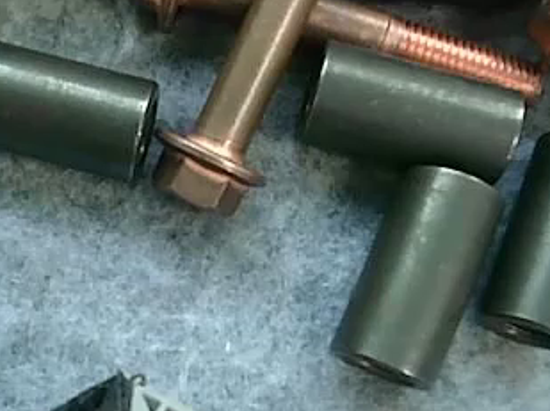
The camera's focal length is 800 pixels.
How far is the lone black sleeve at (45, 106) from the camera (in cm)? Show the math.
True span: about 1.7 cm
Edge pixels: (33, 157), (58, 57)
Apparent span = sqrt((58 - 33)^2 + (157 - 57)^2) = 103 px
Depth = focal length * true span / apparent span = 800 * 1.7 / 103 = 13.2 cm
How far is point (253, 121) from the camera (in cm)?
13.0
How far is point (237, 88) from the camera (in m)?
0.129
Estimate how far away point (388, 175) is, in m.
0.142
